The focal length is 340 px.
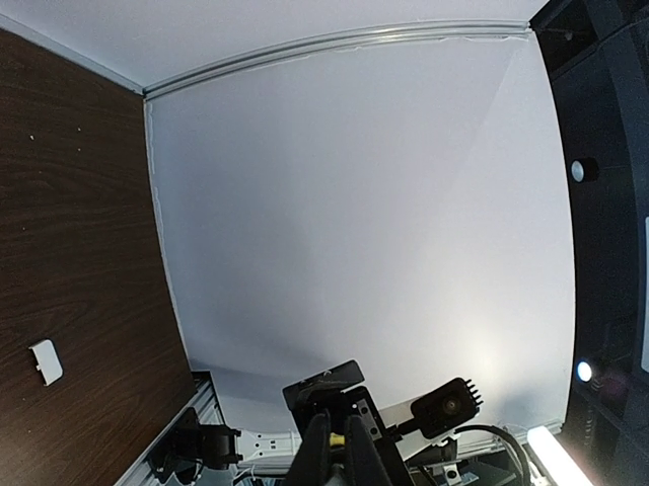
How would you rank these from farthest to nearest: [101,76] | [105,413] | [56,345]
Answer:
[101,76] → [105,413] → [56,345]

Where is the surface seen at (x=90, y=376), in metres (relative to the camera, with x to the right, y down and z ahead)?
(-0.370, 0.187, 0.407)

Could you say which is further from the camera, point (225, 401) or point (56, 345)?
point (225, 401)

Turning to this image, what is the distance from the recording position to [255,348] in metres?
0.761

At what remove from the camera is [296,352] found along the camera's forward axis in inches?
29.75

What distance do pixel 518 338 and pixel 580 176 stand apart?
1.822m

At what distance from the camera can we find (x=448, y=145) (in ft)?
2.238

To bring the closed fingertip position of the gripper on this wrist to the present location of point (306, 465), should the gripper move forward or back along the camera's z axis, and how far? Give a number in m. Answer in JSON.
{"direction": "back", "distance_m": 0.027}

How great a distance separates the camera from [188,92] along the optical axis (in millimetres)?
703

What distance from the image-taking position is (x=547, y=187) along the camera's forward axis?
2.215 ft

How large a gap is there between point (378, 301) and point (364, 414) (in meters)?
0.470

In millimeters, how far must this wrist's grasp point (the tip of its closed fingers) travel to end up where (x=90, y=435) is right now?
504

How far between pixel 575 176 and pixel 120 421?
261.8 cm

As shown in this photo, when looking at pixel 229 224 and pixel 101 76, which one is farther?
pixel 229 224

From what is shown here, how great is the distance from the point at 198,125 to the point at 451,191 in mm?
589

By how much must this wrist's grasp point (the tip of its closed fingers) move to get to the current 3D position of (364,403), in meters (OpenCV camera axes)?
(0.026, 0.076, 0.180)

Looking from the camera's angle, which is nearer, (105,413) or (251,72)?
(105,413)

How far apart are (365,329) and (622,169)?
2.069 metres

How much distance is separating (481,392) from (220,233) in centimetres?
72.4

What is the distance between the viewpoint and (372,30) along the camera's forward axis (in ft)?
2.099

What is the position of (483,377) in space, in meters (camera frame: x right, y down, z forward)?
(0.360, 0.299, 0.733)

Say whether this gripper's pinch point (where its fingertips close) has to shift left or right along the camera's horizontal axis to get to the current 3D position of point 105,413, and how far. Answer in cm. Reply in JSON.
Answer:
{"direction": "left", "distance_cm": 36.0}

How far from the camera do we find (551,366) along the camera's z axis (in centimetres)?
71.9

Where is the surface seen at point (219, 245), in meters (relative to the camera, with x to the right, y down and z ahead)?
(-0.256, -0.018, 0.738)

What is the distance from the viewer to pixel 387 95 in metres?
0.679

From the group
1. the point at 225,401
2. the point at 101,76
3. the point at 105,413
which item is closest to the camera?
the point at 105,413

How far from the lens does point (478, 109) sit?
0.667 meters
